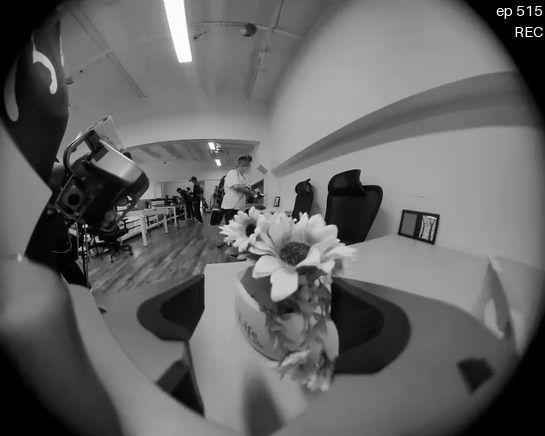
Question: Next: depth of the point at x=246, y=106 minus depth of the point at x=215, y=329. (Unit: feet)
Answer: 6.6 feet

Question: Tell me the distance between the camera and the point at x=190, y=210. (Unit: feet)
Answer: 14.8 feet

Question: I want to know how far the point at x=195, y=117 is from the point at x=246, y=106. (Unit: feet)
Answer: 3.5 feet

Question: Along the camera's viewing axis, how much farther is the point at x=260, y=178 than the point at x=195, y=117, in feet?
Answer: 3.6 feet

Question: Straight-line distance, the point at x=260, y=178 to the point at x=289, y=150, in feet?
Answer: 5.0 feet

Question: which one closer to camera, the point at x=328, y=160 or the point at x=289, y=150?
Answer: The point at x=328, y=160

